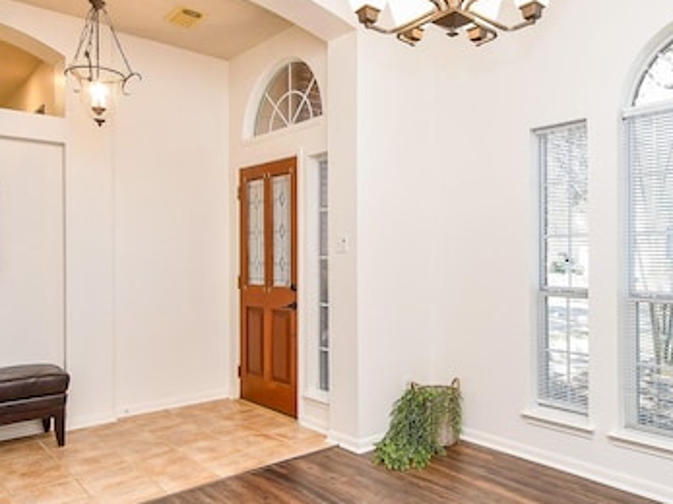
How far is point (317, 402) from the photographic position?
4657mm

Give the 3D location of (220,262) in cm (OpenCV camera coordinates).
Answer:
(-110, 11, 585)

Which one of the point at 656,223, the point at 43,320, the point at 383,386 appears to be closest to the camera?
the point at 656,223

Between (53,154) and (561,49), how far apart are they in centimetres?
403

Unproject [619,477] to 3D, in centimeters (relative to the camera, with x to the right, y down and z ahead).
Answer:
(170, 135, 320)

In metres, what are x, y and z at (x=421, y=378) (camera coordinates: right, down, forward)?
(0.68, 0.99, 4.39)

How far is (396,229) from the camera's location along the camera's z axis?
13.9ft

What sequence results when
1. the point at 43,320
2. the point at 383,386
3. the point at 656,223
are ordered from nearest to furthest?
the point at 656,223 → the point at 383,386 → the point at 43,320

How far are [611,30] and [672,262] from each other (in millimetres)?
1437

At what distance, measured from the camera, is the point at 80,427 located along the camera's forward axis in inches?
195

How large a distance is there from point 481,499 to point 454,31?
2.52 meters

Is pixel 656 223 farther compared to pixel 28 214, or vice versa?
pixel 28 214

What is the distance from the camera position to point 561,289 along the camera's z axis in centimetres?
362

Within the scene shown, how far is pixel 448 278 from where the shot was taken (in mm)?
4316

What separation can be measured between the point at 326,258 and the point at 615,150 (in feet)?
7.82

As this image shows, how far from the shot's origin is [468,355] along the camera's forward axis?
4172mm

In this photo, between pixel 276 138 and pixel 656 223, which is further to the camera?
pixel 276 138

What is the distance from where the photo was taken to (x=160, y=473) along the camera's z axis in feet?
12.7

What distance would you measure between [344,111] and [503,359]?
2127 mm

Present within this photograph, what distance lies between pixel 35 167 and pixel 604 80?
171 inches

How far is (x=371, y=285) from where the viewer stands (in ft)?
13.6

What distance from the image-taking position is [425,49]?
4.42 m

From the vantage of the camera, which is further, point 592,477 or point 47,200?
point 47,200
